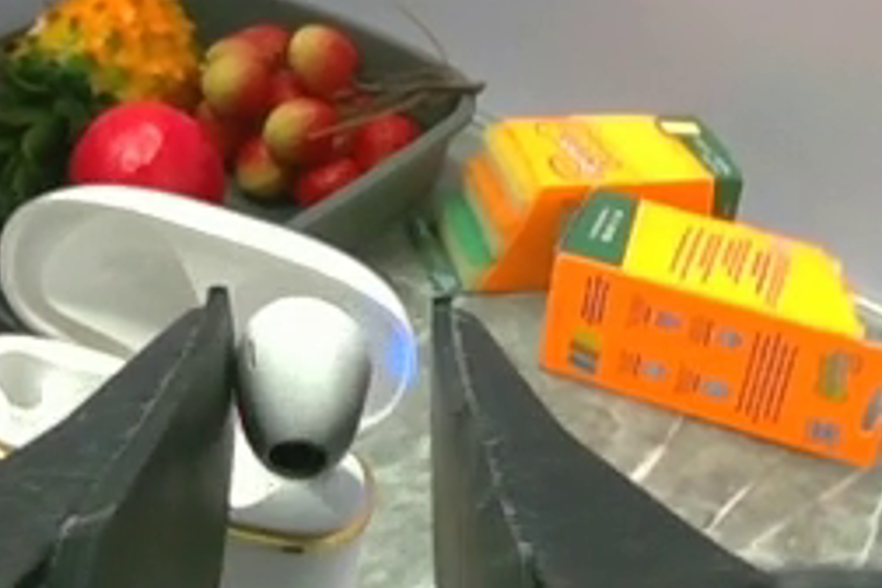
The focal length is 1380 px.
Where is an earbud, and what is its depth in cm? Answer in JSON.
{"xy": [306, 383], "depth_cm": 13.2}
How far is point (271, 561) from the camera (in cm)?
15.0
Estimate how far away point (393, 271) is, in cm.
73.6
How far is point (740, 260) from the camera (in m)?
0.646
